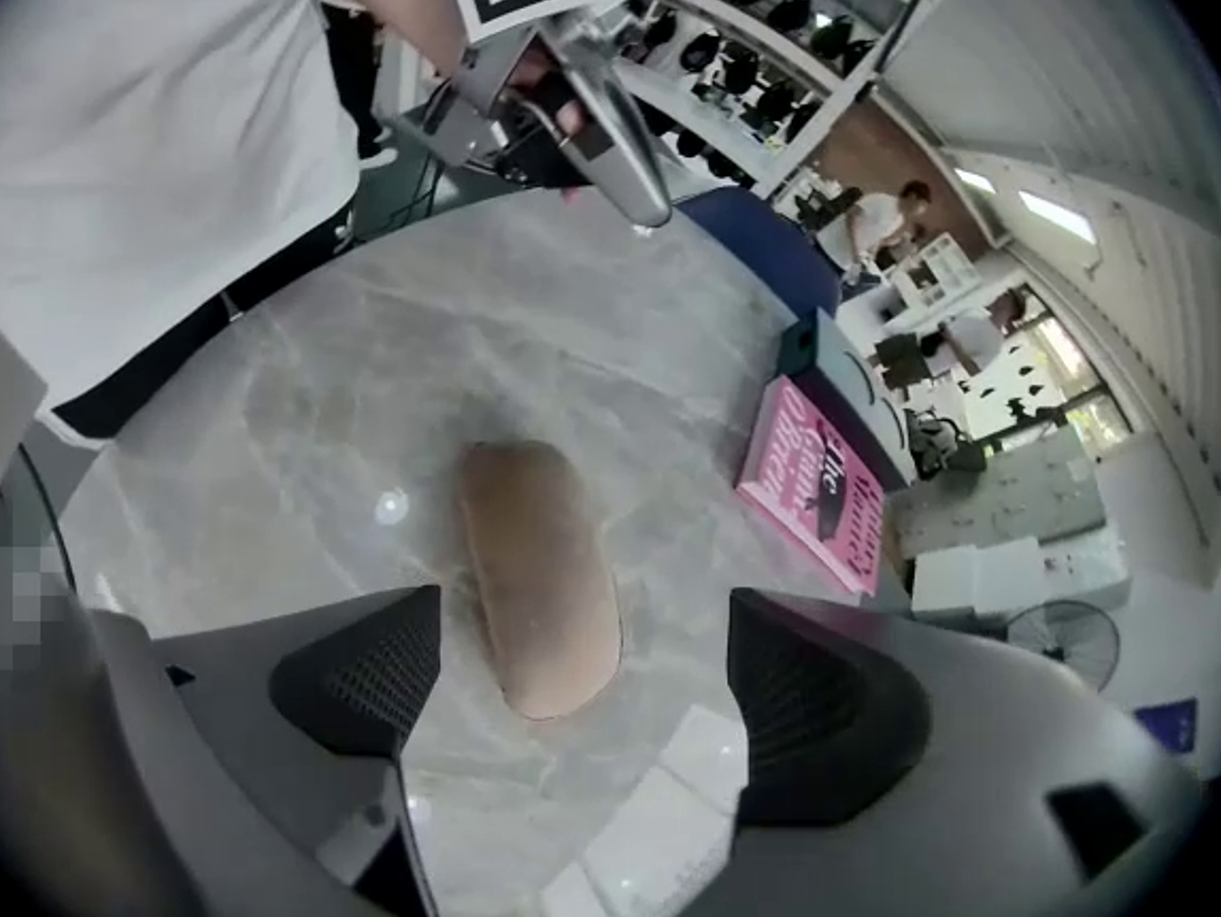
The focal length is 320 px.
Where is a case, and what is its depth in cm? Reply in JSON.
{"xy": [530, 573], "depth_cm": 16.6}
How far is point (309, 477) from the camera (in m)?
0.172
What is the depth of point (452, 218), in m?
0.297
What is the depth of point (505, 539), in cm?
17.1
